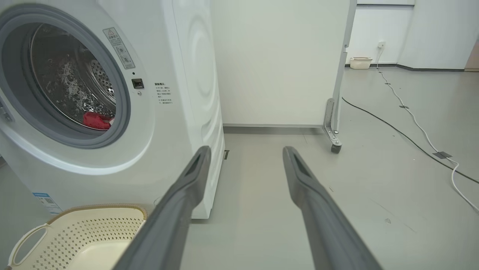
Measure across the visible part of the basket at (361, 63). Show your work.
True size: about 29.7 cm
Edge pixels: (350, 63), (370, 63)
Apparent size = 370 - 350 = 20 px
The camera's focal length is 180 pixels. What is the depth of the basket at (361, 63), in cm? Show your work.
Distance from the camera = focal length * true size / apparent size = 180 * 29.7 / 20 = 267.3 cm
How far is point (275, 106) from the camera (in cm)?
96.2
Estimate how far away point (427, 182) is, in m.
0.681
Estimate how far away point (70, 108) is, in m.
0.545
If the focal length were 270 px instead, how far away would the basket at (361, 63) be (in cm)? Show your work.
Distance from the camera = focal length * true size / apparent size = 270 * 29.7 / 20 = 400.9 cm
